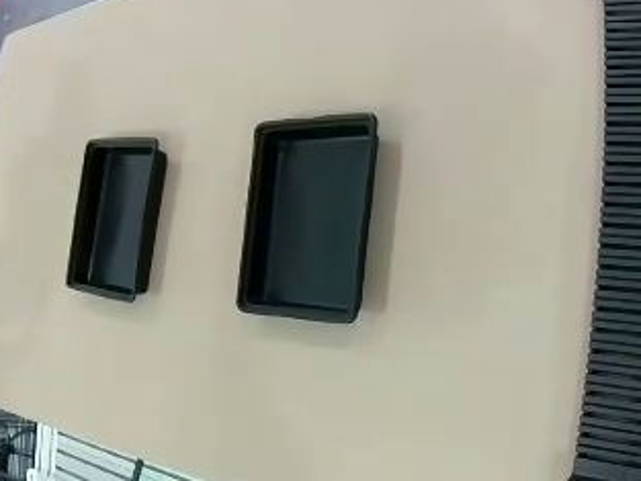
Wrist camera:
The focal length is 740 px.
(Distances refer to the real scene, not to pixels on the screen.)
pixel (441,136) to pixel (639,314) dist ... 9.4 in
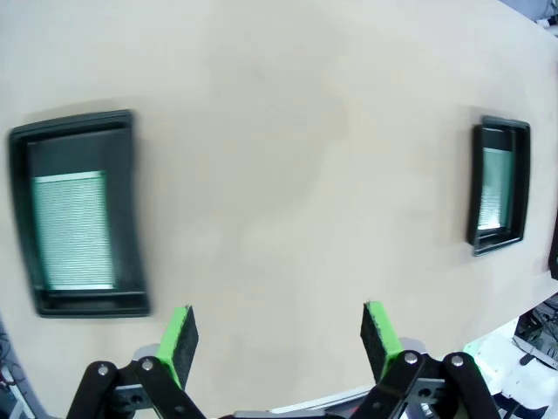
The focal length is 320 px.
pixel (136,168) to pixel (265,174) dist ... 4.9 in
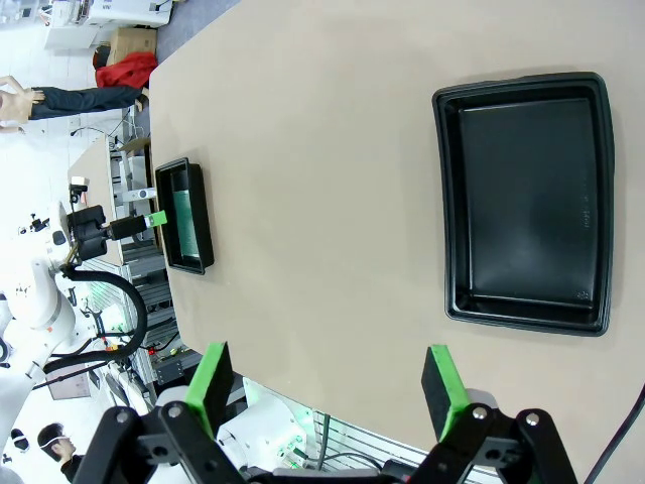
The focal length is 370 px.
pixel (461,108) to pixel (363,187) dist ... 5.1 in
